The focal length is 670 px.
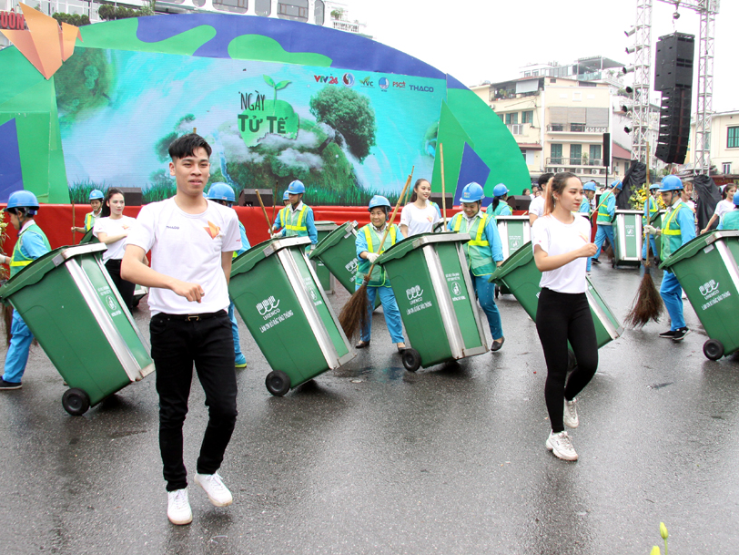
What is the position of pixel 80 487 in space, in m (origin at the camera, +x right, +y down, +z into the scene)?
(-1.65, 1.20, 3.90)

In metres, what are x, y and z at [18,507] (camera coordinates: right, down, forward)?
(-1.87, 1.22, 3.64)

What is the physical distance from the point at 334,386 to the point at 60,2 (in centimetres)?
7350

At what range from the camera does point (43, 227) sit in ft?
43.3

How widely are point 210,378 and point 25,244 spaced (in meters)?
3.10

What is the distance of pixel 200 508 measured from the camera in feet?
11.8

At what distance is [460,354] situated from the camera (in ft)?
20.0

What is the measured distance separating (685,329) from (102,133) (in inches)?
568

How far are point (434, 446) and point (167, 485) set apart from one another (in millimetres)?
1776

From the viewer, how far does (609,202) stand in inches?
586

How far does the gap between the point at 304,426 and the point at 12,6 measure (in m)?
71.1

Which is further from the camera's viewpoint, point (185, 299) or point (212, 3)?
point (212, 3)

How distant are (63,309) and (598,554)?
3996mm

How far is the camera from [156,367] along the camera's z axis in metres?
3.35

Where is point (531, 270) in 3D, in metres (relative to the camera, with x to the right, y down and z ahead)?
(1.59, -0.07, 6.57)

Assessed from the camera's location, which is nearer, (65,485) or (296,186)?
(65,485)

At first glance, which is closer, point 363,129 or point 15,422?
point 15,422

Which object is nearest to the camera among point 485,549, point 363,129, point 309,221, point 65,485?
point 485,549

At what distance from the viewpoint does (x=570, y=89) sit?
63997mm

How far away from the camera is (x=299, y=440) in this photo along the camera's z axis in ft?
15.1

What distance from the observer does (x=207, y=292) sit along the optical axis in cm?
336

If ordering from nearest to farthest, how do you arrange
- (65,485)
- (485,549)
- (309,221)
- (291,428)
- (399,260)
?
(485,549) → (65,485) → (291,428) → (399,260) → (309,221)

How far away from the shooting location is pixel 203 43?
706 inches
